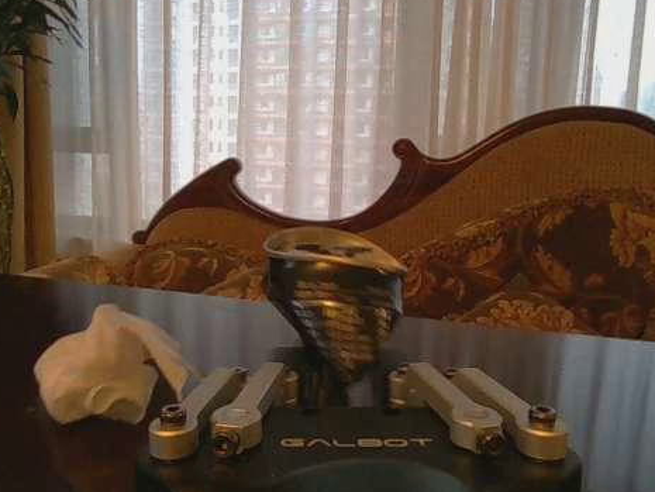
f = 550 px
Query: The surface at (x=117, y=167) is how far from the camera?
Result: about 246cm
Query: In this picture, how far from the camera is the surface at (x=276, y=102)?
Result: about 224cm
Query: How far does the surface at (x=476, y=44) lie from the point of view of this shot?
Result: about 205cm
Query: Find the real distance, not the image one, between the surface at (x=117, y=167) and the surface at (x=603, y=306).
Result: about 204cm
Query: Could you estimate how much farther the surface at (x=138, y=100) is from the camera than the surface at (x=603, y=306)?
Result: about 113cm
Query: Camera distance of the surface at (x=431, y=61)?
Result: about 209cm
